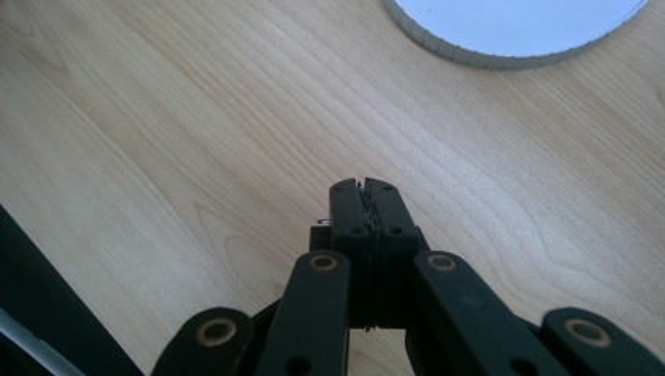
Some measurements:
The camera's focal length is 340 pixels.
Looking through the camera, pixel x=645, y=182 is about 186 mm away.
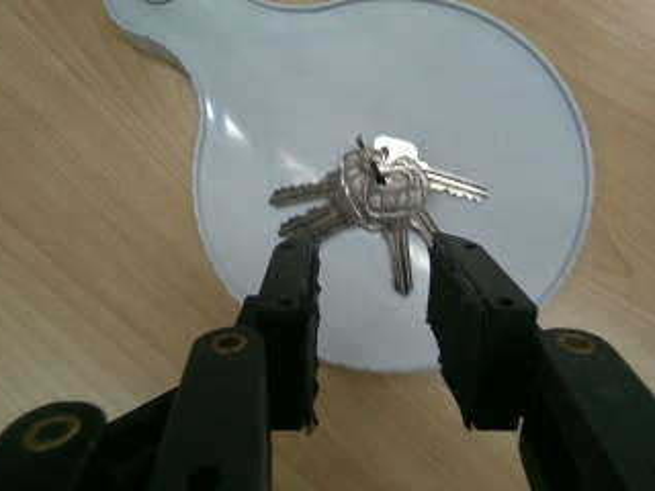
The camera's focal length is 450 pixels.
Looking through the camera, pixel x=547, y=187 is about 182 mm away.
